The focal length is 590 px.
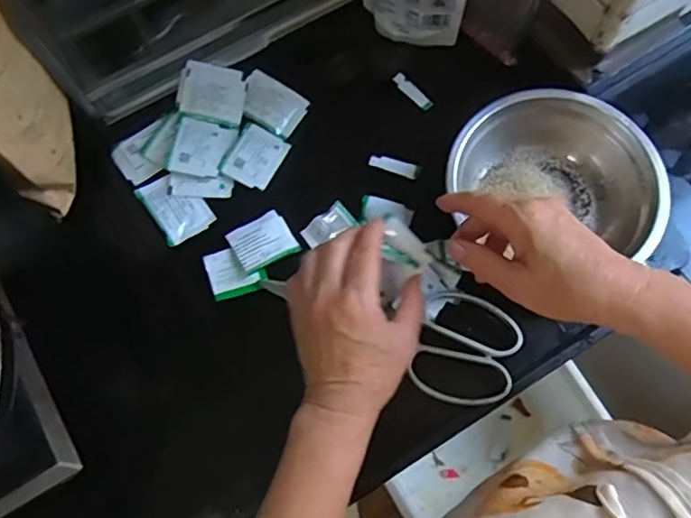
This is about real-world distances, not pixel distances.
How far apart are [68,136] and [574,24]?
467 millimetres

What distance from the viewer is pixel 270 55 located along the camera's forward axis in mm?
594

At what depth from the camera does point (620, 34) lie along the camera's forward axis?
512 mm

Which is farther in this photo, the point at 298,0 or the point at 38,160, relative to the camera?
the point at 298,0

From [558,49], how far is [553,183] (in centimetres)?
13.0

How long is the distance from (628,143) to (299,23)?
0.34m

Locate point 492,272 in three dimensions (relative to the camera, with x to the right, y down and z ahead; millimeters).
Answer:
(99, 9, 393)

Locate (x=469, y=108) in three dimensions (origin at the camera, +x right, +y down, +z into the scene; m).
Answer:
(0.130, -0.158, 0.616)

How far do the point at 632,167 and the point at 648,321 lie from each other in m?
0.21

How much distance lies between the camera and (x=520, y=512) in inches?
11.13

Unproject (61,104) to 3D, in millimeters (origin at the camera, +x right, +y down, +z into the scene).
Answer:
(-244, -133, 513)

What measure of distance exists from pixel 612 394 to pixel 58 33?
61.8 cm

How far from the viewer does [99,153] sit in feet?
1.89

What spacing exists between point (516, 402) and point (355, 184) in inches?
11.92

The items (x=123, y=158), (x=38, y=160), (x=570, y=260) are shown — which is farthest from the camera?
(x=123, y=158)

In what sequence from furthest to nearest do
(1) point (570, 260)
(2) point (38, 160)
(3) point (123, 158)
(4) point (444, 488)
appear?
(4) point (444, 488), (3) point (123, 158), (2) point (38, 160), (1) point (570, 260)

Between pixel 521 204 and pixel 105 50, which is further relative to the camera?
pixel 105 50

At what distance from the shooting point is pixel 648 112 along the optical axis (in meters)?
0.58

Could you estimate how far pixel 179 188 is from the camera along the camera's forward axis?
55.9 cm

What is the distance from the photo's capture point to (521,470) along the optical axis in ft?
1.11

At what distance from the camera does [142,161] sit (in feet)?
1.87

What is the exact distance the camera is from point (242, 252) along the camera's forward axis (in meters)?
0.54

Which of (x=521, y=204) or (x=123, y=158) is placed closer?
(x=521, y=204)
